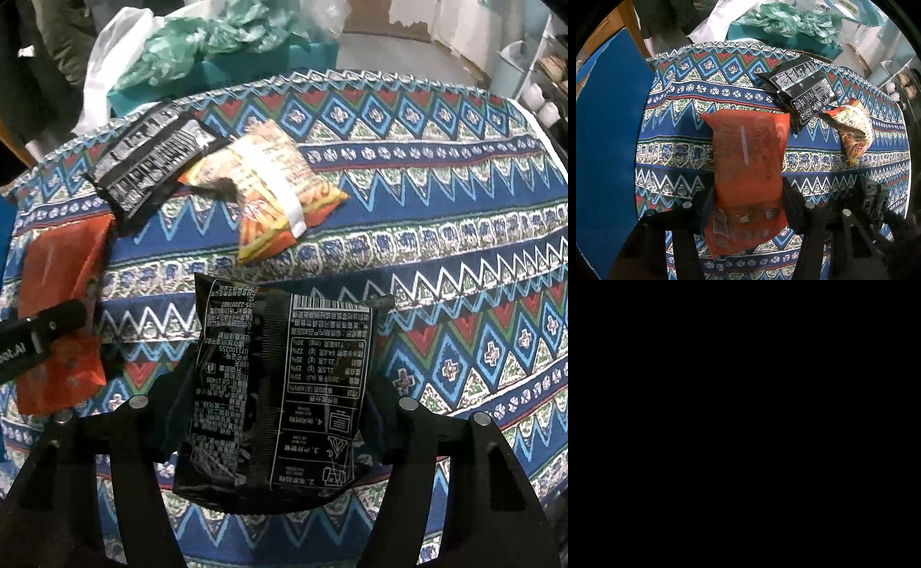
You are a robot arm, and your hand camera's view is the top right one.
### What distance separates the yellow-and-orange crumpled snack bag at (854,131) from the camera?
Maybe 0.138 m.

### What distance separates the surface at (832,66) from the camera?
Maybe 0.172 m.

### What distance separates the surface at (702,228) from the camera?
Maybe 0.064 m.

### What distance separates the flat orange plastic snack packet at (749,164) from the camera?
Maybe 0.108 m.

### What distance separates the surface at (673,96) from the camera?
Maybe 0.134 m.

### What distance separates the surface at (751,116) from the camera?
Maybe 0.128 m.

